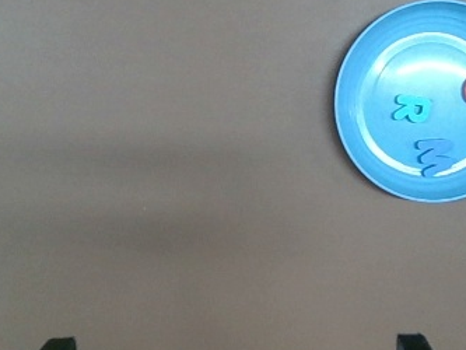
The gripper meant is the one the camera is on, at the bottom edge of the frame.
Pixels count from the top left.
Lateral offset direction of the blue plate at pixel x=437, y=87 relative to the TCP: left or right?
I'd say right.
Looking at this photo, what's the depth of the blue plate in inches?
Looks like 21.3 inches.
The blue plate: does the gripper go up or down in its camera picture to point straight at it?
Should be up.
